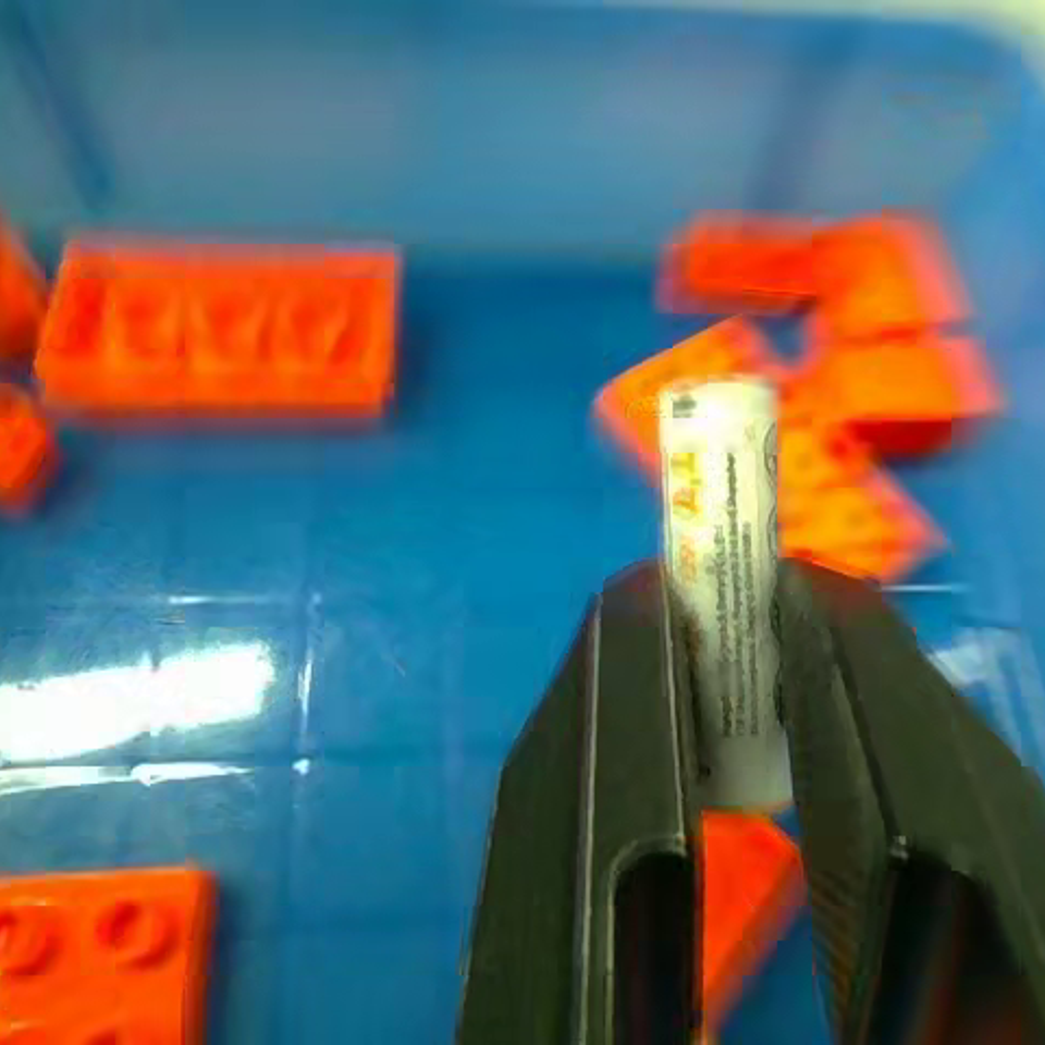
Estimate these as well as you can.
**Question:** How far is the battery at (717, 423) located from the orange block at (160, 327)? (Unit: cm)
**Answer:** roughly 12.4cm

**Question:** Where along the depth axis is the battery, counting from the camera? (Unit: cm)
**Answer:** roughly 9.3cm

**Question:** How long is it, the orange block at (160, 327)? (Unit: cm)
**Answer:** roughly 6.6cm

